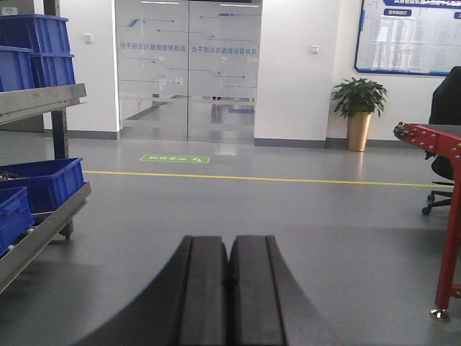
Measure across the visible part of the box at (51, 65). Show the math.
True size: about 13.8 cm
Edges: (51, 53), (53, 86)
Apparent size = sqrt((53 - 51)^2 + (86 - 53)^2) = 33 px
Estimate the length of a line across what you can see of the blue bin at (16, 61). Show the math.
True size: about 14.5 cm
Edges: (16, 47), (16, 89)
Apparent size = 89 - 47 = 42 px
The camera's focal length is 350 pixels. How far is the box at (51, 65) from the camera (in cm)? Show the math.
Depth = focal length * true size / apparent size = 350 * 13.8 / 33 = 146.4 cm
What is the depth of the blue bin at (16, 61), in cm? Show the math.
Depth = focal length * true size / apparent size = 350 * 14.5 / 42 = 120.8 cm
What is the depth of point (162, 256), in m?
1.892
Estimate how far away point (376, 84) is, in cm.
430.5
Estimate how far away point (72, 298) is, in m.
1.553
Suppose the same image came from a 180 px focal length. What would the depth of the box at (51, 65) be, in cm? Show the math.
Depth = focal length * true size / apparent size = 180 * 13.8 / 33 = 75.3 cm
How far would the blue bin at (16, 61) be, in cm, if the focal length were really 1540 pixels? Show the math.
Depth = focal length * true size / apparent size = 1540 * 14.5 / 42 = 531.7 cm
